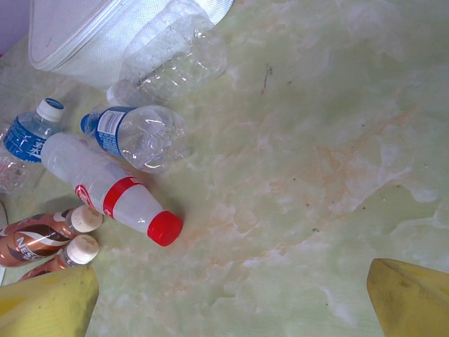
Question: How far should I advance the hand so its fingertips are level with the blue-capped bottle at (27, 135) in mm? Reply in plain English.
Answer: Ignoring sideways offset, the blue-capped bottle at (27, 135) is ahead of the fingertips along the gripper's pointing direction by 289 millimeters.

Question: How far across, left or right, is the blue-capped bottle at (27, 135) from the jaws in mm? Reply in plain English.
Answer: With respect to the gripper tips, the lateral displacement of the blue-capped bottle at (27, 135) is 277 millimeters left.

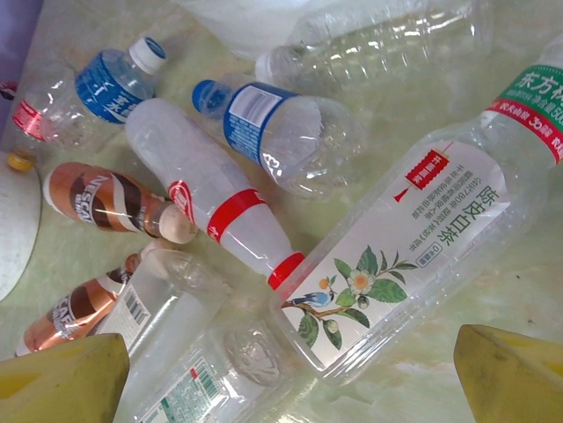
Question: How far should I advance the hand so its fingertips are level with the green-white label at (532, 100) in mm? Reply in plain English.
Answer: Ignoring sideways offset, the green-white label at (532, 100) is ahead of the fingertips along the gripper's pointing direction by 84 millimeters.

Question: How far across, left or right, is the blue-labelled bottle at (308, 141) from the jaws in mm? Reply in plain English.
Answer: With respect to the gripper tips, the lateral displacement of the blue-labelled bottle at (308, 141) is 13 millimeters right.

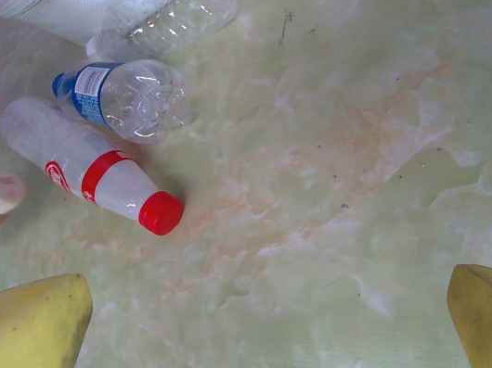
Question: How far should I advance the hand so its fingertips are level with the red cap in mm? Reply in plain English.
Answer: Ignoring sideways offset, the red cap is ahead of the fingertips along the gripper's pointing direction by 149 millimeters.

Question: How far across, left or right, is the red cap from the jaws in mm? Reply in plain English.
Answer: With respect to the gripper tips, the lateral displacement of the red cap is 75 millimeters left.

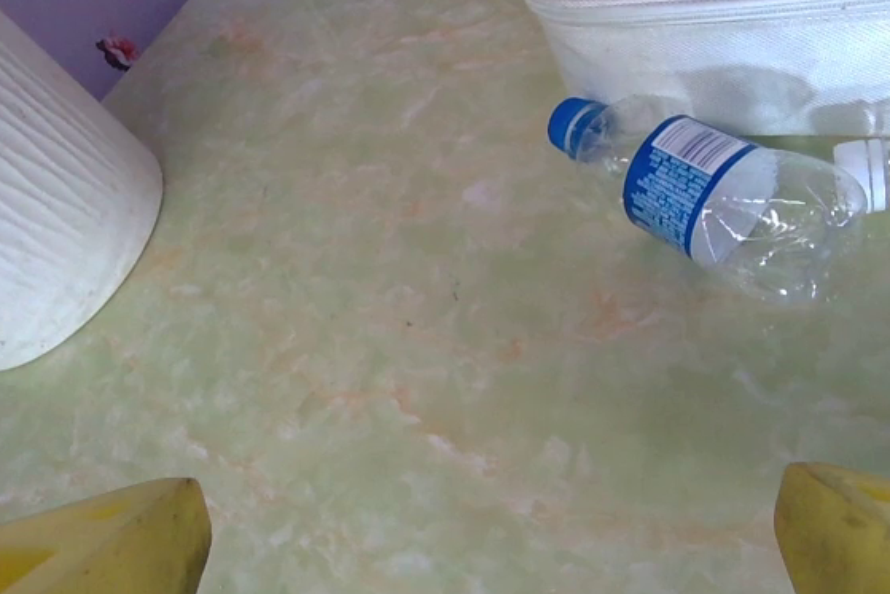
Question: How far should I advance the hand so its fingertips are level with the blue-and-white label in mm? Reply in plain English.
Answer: Ignoring sideways offset, the blue-and-white label is ahead of the fingertips along the gripper's pointing direction by 189 millimeters.

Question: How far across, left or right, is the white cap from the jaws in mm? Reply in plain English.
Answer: With respect to the gripper tips, the lateral displacement of the white cap is 162 millimeters right.

